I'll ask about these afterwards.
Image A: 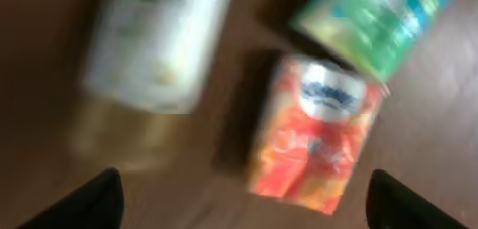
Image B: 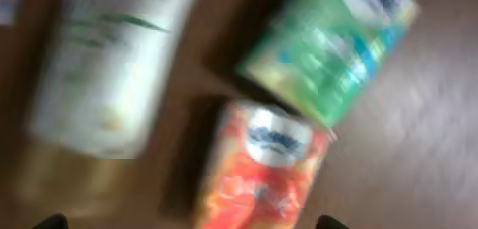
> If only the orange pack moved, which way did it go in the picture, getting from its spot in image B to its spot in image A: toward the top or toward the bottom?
Toward the top.
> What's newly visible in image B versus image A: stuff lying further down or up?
Up.
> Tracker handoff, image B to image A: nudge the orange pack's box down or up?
Up.
